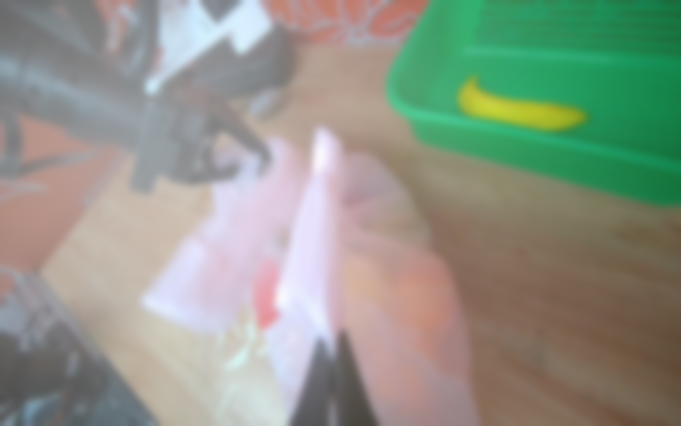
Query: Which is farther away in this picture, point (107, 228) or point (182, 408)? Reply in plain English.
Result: Between point (107, 228) and point (182, 408), the object deeper in the scene is point (107, 228).
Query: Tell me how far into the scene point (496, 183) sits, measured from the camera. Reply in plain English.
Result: Relative to the camera, point (496, 183) sits at a depth of 12.6 inches.
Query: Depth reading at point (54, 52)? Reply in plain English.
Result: Point (54, 52) sits 5.6 inches from the camera.
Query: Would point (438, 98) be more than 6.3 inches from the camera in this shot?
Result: Yes.
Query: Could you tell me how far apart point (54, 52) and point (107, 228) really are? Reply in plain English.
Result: Between point (54, 52) and point (107, 228), the distance is 21.1 inches.
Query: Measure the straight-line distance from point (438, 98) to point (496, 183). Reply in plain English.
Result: The real-world distance between point (438, 98) and point (496, 183) is approximately 6.6 inches.
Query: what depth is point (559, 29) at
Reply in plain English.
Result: The camera is separated from point (559, 29) by 13.5 inches.
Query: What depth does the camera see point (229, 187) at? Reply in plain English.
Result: The camera is separated from point (229, 187) by 8.5 inches.
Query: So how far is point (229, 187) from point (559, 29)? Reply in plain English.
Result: The direct distance between point (229, 187) and point (559, 29) works out to 19.4 inches.
